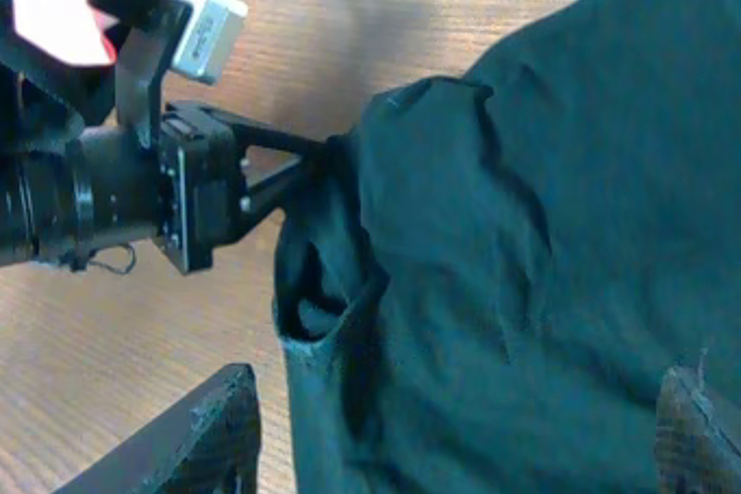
[request] Quick one: fingertip distance to the dark fabric at (603, 212)?
[reply] It measures 246 mm.
